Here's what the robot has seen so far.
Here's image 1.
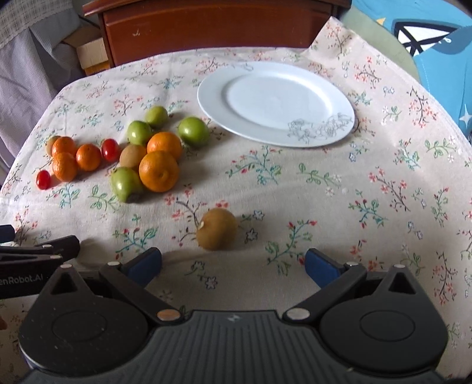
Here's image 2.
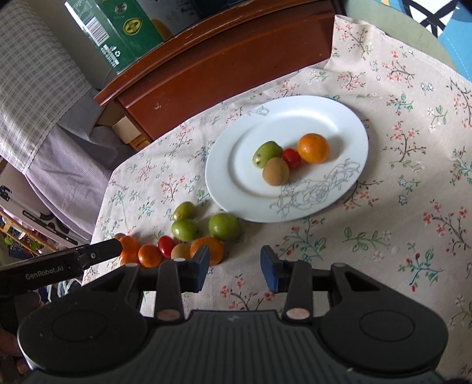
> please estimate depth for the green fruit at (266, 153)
Around 23.6 centimeters.
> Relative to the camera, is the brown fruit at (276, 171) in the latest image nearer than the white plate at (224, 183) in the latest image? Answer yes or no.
Yes.
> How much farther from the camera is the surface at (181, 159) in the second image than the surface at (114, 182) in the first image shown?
19.0 centimeters.
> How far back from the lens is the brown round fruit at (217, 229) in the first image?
Around 14.4 centimeters.
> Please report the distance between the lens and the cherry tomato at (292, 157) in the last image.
Around 22.7 centimeters.
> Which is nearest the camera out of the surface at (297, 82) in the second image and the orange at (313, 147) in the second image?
The orange at (313, 147) in the second image.
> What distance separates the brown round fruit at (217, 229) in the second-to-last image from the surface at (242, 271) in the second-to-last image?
Around 3.5 centimeters.
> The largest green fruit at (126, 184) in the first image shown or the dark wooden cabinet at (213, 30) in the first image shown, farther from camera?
The dark wooden cabinet.
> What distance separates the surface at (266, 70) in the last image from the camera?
Around 33.7 centimeters.
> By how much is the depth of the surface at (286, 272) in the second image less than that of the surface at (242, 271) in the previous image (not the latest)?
5.2 centimeters.
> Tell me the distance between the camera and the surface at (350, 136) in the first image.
Around 22.9 centimeters.
